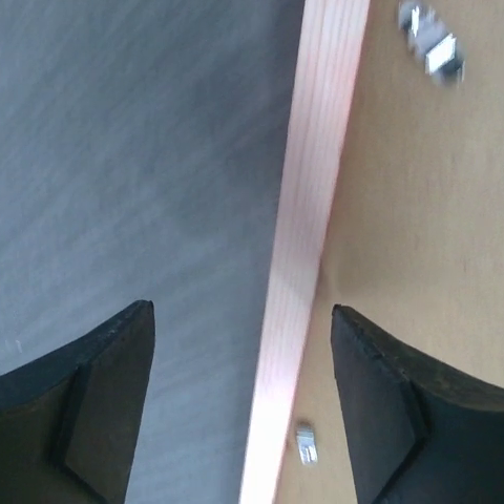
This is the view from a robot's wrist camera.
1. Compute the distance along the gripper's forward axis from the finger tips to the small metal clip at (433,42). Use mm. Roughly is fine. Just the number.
33
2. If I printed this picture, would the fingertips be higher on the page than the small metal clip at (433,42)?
no
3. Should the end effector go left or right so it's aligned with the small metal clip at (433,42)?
right
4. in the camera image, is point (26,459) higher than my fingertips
no
